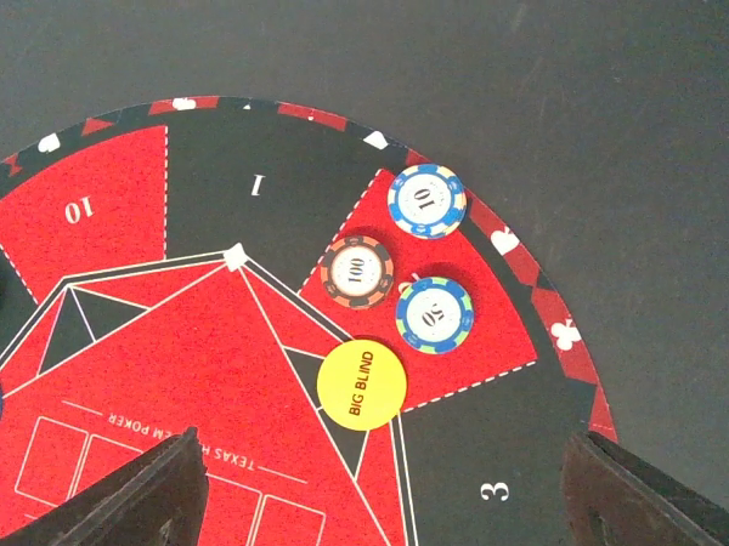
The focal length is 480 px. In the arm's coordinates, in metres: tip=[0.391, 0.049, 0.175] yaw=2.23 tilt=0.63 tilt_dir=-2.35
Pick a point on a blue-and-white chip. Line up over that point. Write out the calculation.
Blue-and-white chip: at (427, 194)
Spot straight below the gripper: (412, 405)
Offset right in the picture ~ 0.011 m
Offset up in the picture ~ 0.112 m
Picture right, in the arm's axes = (cos(yaw), sin(yaw)) = (cos(2.23), sin(2.23)) = (-0.612, 0.790)
Picture up, in the arm's axes = (-sin(yaw), cos(yaw)) = (-0.790, -0.612)
Move = offset right * picture right + offset up * picture up = 0.011 * (-0.612, 0.790) + 0.112 * (-0.790, -0.612) = (-0.095, -0.060) m
Goal = tip + move = (0.391, 0.049) + (-0.095, -0.060) = (0.296, -0.011) m
Distance to move = sqrt((-0.095)**2 + (-0.060)**2) = 0.112 m
Lined up before moving (within 0.02 m)? 0.112 >= 0.02, so no
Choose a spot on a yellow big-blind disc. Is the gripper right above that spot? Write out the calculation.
Yellow big-blind disc: at (362, 376)
Spot straight below the gripper: (412, 405)
Offset right in the picture ~ -0.026 m
Offset up in the picture ~ 0.015 m
Picture right, in the arm's axes = (cos(yaw), sin(yaw)) = (cos(2.23), sin(2.23)) = (-0.612, 0.790)
Picture up, in the arm's axes = (-sin(yaw), cos(yaw)) = (-0.790, -0.612)
Move = offset right * picture right + offset up * picture up = -0.026 * (-0.612, 0.790) + 0.015 * (-0.790, -0.612) = (0.004, -0.030) m
Goal = tip + move = (0.391, 0.049) + (0.004, -0.030) = (0.395, 0.019) m
Distance to move = sqrt(0.004**2 + (-0.030)**2) = 0.030 m
Lined up (within 0.02 m)? 0.030 >= 0.02, so no
